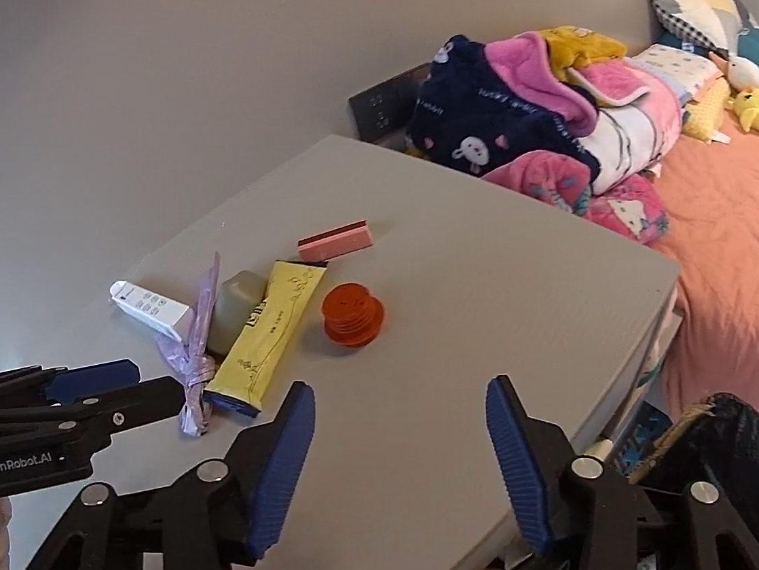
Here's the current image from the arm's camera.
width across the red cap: 4.2 centimetres
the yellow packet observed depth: 26.9 centimetres
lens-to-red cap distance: 27.7 centimetres
